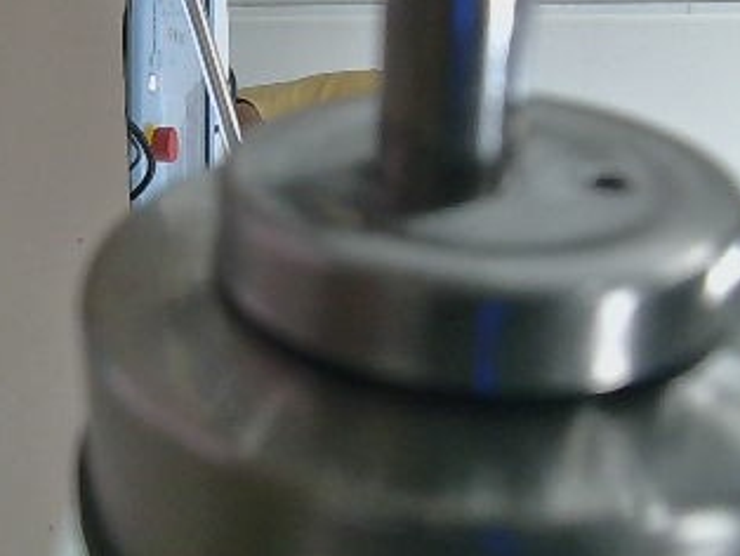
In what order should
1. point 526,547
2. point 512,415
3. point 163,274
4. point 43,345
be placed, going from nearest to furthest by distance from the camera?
point 526,547 < point 512,415 < point 163,274 < point 43,345

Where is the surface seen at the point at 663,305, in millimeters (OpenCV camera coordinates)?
(57, 5, 217)

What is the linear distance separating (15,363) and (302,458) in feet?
1.011

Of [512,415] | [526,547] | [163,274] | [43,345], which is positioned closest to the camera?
[526,547]

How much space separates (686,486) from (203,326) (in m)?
0.096

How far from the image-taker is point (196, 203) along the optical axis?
26.8 cm

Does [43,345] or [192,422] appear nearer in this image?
[192,422]

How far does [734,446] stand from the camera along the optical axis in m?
0.223

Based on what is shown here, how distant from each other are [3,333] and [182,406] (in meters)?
0.277

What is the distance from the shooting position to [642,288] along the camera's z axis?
0.213m

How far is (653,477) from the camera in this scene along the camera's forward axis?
0.655ft

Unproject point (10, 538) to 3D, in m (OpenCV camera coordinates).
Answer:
(-0.156, 0.113, 0.462)

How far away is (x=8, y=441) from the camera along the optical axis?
0.456 metres

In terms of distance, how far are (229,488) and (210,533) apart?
1.1 centimetres

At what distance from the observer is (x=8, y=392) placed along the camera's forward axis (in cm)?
45.5

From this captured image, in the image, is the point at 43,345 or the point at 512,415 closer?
the point at 512,415

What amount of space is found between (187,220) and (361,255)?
7.4 cm

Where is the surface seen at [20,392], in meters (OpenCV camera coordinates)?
(-0.153, 0.050, 0.466)

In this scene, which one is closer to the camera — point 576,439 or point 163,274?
point 576,439

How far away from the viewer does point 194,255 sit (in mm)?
242

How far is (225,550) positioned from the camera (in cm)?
19.0

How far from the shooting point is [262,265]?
8.25 inches

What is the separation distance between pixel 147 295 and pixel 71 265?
0.991ft
